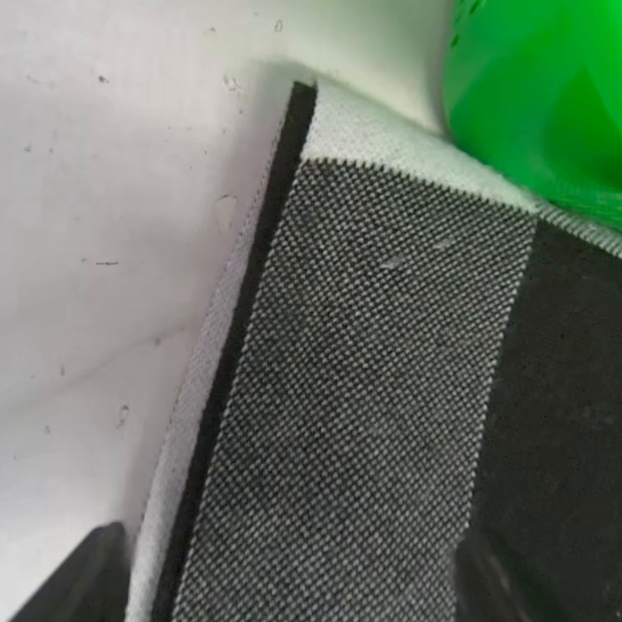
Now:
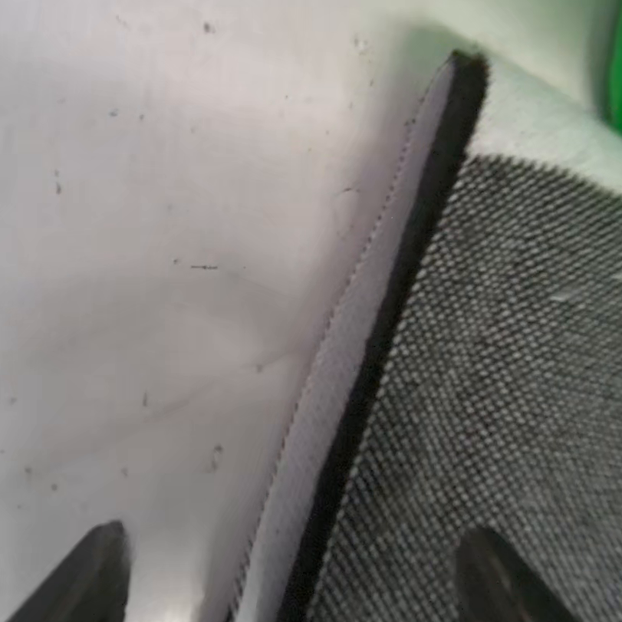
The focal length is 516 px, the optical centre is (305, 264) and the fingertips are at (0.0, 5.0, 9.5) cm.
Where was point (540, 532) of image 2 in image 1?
[388, 455]
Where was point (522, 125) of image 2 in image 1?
[343, 134]
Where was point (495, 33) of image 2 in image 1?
[344, 67]
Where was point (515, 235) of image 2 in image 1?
[347, 219]
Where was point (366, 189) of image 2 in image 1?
[240, 195]
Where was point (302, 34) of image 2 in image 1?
[180, 78]
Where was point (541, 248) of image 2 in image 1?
[368, 228]
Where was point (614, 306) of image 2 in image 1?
[438, 270]
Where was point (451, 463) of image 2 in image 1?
[311, 404]
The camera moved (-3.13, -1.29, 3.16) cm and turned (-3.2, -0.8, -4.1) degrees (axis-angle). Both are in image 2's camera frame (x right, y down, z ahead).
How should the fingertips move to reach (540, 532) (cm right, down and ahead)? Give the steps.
Same point in image 1: (388, 455)
Lens distortion: small
Corrected for the turn = (388, 455) rotated by (3.2, 0.8, 4.1) degrees = (381, 429)
Disparity in x = 381 − 540 = -159 px
Pixels from centre = 381 − 305 = 76 px
Depth = (focal length × move right − pixels from centre × move ahead) ÷ disparity = (516 × (-3.13) − 76 × 3.16) ÷ (-159) = (-1615.08 − 240.16) ÷ (-159) = -1855.24 ÷ (-159) = 11.7 cm
Right of the camera ≈ 5.4 cm
Down from the camera ≈ 5.7 cm
From the fingertips = (right, down, depth) − fingertips = (5.4, 5.7, 11.7) − (0.0, 5.0, 9.5) = (5.4, 0.7, 2.2) cm
Would the fingertips close on that exact spot? no
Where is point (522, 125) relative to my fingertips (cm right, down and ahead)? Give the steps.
Same point in image 1: (343, 134)
Lens distortion: small
Corrected for the turn = (343, 134) rotated by (3.2, 0.8, 4.1) degrees = (361, 106)
Disparity in x = 361 − 522 = -161 px
Pixels from centre = 361 − 305 = 56 px
Depth = (focal length × move right − pixels from centre × move ahead) ÷ disparity = (516 × (-3.13) − 56 × 3.16) ÷ (-161) = (-1615.08 − 176.96) ÷ (-161) = -1792.04 ÷ (-161) = 11.1 cm
Right of the camera ≈ 4.7 cm
Down from the camera ≈ -2.8 cm
From the fingertips = (right, down, depth) − fingertips = (4.7, -2.8, 11.1) − (0.0, 5.0, 9.5) = (4.7, -7.8, 1.6) cm
Would the fingertips close on that exact spot? no
